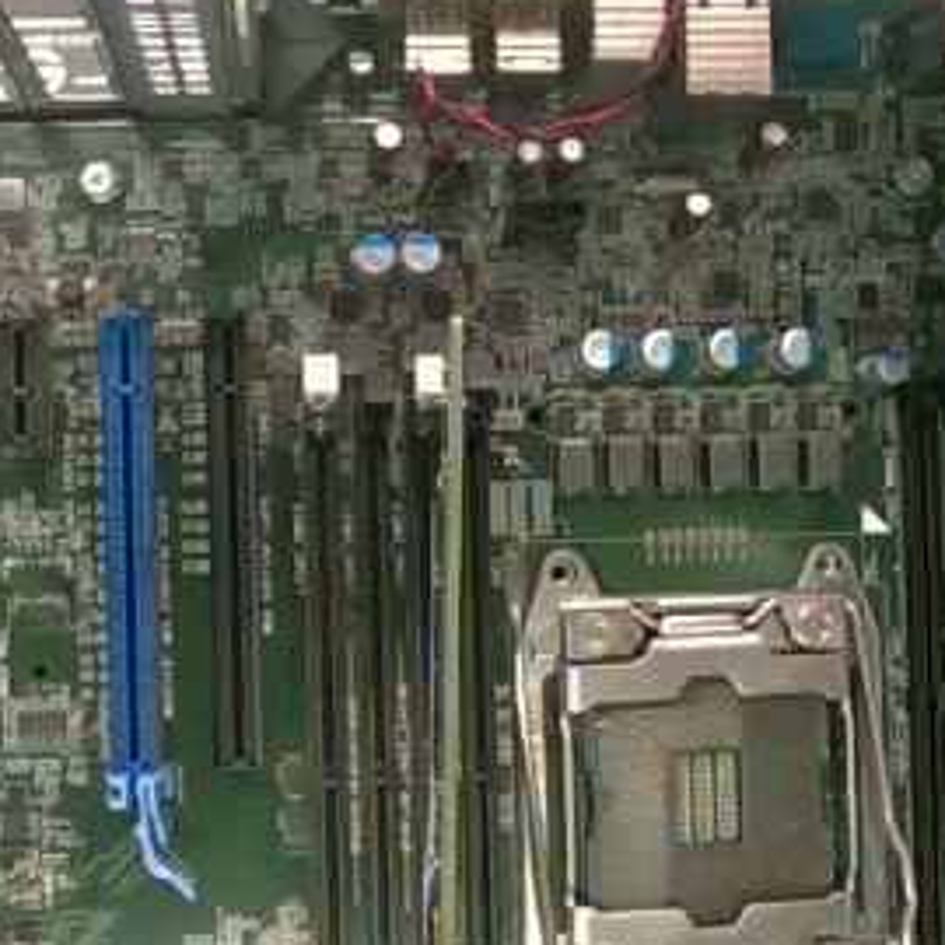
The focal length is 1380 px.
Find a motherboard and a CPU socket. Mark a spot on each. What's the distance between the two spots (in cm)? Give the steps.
Motherboard: at (204, 593), depth ≈ 28.1 cm
CPU socket: at (708, 838), depth ≈ 28.4 cm
Offset across the image ≈ 11.5 cm
Depth offset = 28.4 - 28.1 = 0.3 cm
Distance = √(offset across the image² + depth offset²) = √(11.5² + 0.3²) = 11.5 cm
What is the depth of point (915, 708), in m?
0.287
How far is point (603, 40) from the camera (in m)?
0.260
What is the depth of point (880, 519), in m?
0.290
